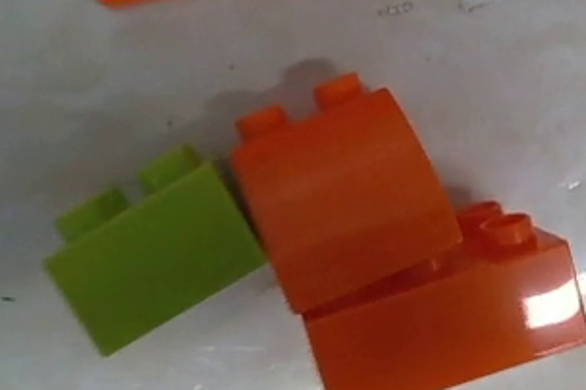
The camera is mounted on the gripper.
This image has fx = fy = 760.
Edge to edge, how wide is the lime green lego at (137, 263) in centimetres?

Roughly 3.1cm.

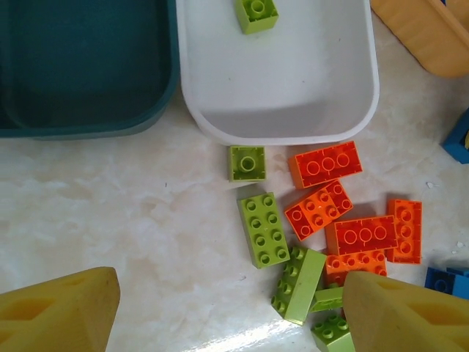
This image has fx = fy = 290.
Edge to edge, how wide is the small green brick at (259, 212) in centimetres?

Roughly 3.3cm.

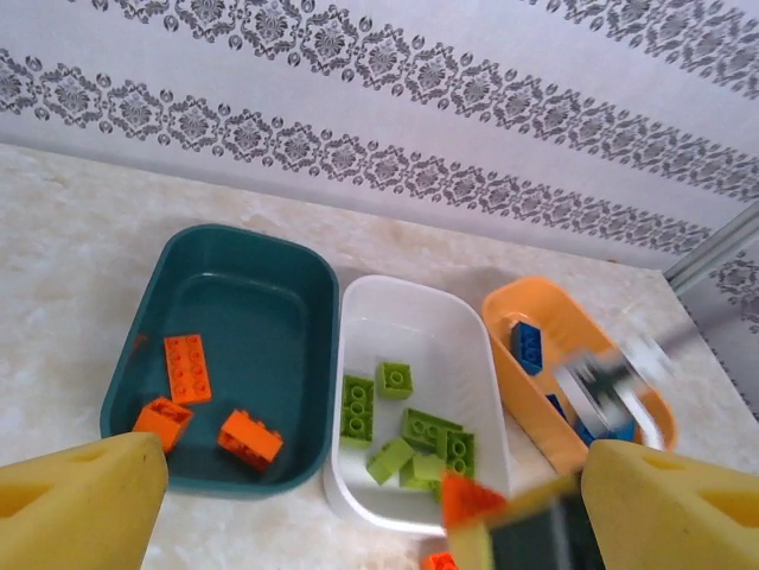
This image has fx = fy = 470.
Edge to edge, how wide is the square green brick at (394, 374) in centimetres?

Roughly 3.6cm.

